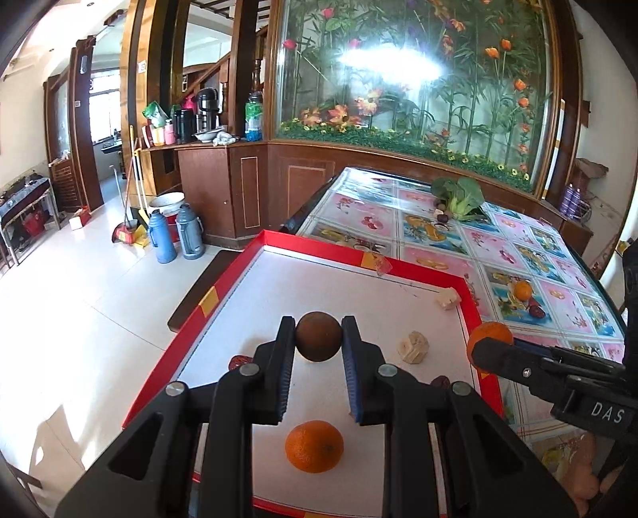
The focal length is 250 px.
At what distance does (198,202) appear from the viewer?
1.447 meters

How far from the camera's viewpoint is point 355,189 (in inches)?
21.36

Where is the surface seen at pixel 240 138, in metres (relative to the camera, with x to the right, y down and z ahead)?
(-0.448, -0.735, 1.272)

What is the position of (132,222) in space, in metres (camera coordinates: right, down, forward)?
(-1.554, -0.336, 1.636)

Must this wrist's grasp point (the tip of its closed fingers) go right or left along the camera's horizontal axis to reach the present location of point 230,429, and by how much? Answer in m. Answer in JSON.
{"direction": "left", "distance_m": 0.024}

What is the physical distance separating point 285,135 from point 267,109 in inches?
7.69

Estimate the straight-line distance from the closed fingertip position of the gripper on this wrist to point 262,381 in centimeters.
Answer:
5.5

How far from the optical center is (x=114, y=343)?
34.83 inches

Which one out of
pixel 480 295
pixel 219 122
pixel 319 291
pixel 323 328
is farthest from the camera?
pixel 219 122

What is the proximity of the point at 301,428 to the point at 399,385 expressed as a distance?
0.249 ft

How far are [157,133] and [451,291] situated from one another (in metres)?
1.844

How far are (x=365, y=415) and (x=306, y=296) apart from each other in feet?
0.581

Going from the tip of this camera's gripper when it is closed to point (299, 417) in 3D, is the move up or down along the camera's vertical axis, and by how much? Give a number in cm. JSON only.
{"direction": "down", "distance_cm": 7.1}

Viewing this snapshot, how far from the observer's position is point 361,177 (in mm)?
632

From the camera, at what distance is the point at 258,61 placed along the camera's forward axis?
44.84 inches

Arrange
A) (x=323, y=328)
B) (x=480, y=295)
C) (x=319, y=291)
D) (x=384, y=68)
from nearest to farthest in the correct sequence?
(x=323, y=328), (x=319, y=291), (x=480, y=295), (x=384, y=68)

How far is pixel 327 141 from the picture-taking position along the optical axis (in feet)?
4.129

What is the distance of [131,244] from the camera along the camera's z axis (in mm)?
1569

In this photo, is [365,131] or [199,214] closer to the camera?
[365,131]

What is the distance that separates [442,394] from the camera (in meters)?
0.070

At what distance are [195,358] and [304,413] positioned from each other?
0.094 meters

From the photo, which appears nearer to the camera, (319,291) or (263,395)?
(263,395)

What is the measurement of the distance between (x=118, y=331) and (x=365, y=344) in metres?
1.402

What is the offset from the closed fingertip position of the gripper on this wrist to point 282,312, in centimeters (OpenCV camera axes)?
(-3.0, 1.1, 9.0)

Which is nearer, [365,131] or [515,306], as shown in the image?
[515,306]

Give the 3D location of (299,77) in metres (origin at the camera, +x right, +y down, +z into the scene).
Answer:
(-0.097, -1.052, 1.106)

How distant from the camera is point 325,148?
48.85 inches
